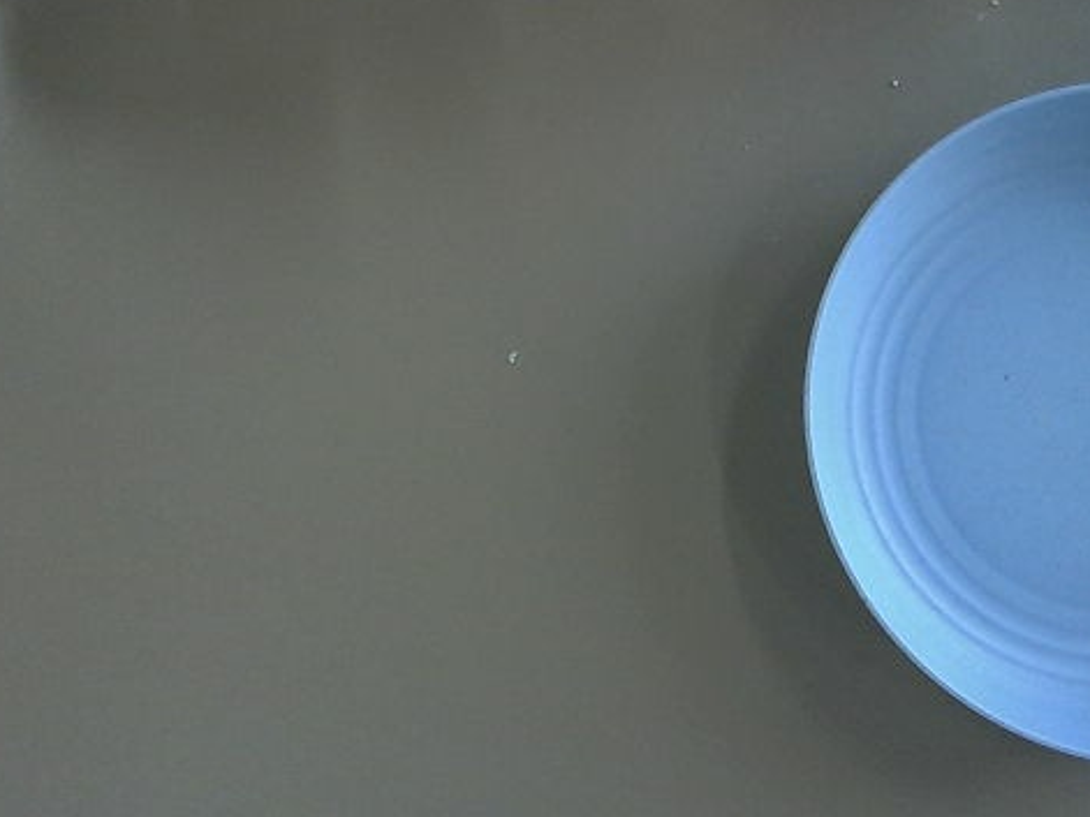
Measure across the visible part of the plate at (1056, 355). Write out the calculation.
True size ~ 21.6 cm
Edge pixels: (1052, 93), (1052, 746)
Apparent size = 746 - 93 = 653 px
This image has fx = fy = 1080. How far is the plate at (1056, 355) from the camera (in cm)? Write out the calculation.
Distance from the camera = focal length * true size / apparent size = 1080 * 21.6 / 653 = 35.7 cm
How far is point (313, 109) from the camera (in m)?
0.395
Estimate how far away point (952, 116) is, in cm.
39.4
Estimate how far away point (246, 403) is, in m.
0.383
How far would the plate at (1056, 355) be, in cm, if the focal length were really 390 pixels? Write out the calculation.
Distance from the camera = focal length * true size / apparent size = 390 * 21.6 / 653 = 12.9 cm
